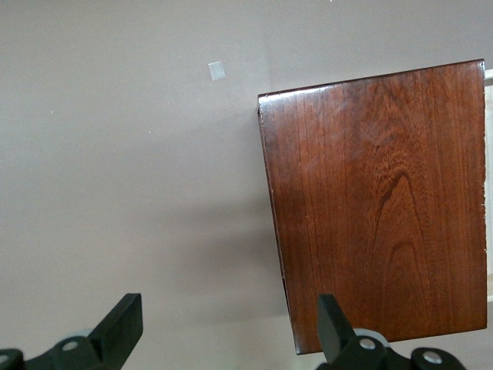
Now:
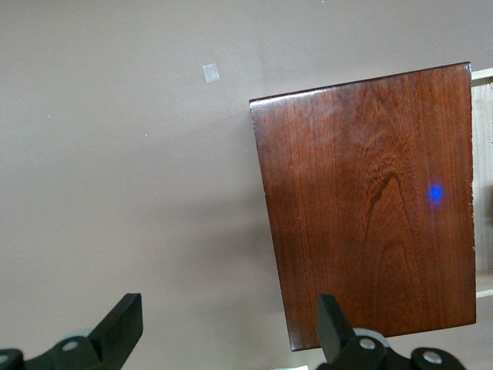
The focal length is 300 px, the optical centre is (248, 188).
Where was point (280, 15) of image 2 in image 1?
[287, 14]
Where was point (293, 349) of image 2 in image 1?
[298, 353]
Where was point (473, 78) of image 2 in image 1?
[486, 76]
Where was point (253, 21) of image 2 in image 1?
[260, 20]
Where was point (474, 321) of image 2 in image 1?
[485, 326]
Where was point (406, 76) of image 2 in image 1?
[418, 73]
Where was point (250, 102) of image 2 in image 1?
[259, 97]
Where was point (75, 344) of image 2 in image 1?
on the gripper
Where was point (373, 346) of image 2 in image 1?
on the gripper
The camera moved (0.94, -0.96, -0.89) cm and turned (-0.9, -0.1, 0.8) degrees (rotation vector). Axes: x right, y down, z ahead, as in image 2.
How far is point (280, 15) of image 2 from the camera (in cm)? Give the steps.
Same point in image 1: (287, 14)
Lens distortion: small
Corrected for the turn = (287, 14) rotated by (0.9, 0.1, -0.8) degrees = (285, 7)
Disparity in y = 7 - 15 = -8 px, too small to triangulate
Depth by eye: about 52.1 cm
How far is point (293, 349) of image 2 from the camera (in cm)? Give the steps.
Same point in image 1: (298, 353)
Lens distortion: small
Corrected for the turn = (298, 353) rotated by (0.9, 0.1, -0.8) degrees = (300, 346)
Disparity in x = 300 - 293 = 7 px, too small to triangulate
Depth by eye: about 41.2 cm
